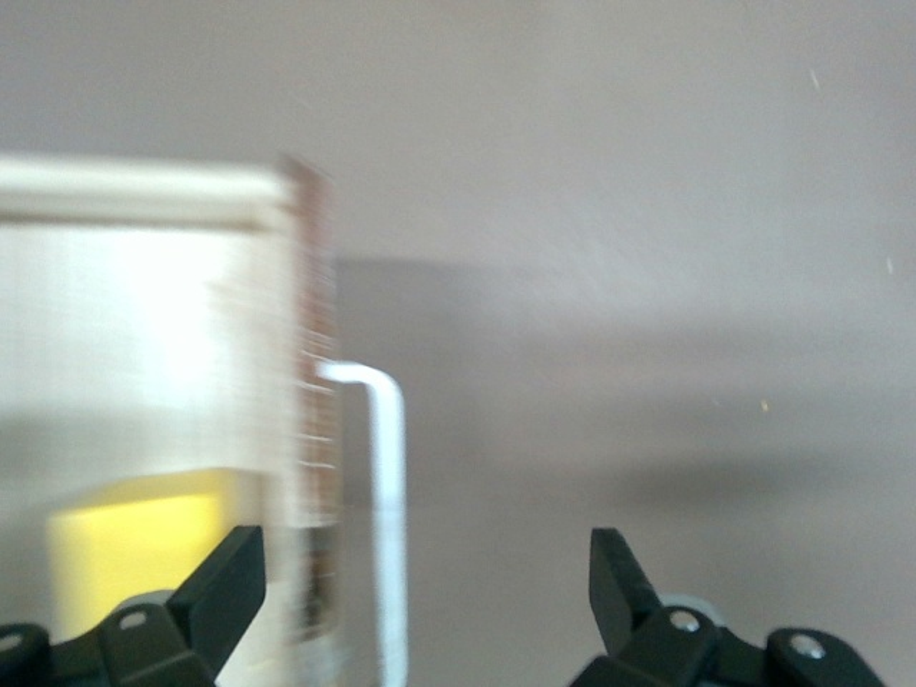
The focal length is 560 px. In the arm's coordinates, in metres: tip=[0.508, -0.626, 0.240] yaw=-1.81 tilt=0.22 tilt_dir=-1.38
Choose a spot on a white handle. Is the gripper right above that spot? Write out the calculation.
White handle: at (387, 401)
Spot straight below the gripper: (383, 438)
Offset right in the image ~ 0.004 m
Offset up in the image ~ 0.027 m
Image right, in the arm's axes = (cos(yaw), sin(yaw)) = (cos(-1.81), sin(-1.81)) = (-0.237, -0.972)
Image up, in the arm's axes = (-sin(yaw), cos(yaw)) = (0.972, -0.237)
Move = offset right * image right + offset up * image up = 0.004 * (-0.237, -0.972) + 0.027 * (0.972, -0.237) = (0.025, -0.010) m
New position = tip + move = (0.508, -0.626) + (0.025, -0.010) = (0.533, -0.636) m
Distance to move = sqrt(0.025**2 + (-0.010)**2) = 0.027 m
Lined up (within 0.02 m)? 0.027 >= 0.02, so no
